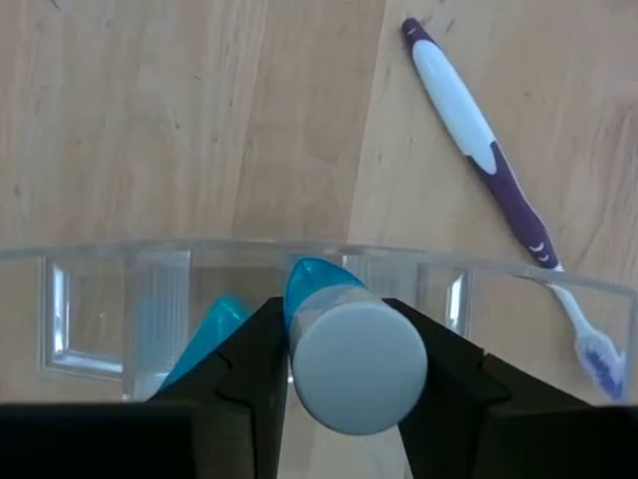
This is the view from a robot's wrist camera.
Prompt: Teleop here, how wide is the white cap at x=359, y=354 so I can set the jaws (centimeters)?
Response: 2.3 cm

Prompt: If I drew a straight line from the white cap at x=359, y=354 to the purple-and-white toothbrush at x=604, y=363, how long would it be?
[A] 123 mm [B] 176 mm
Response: B

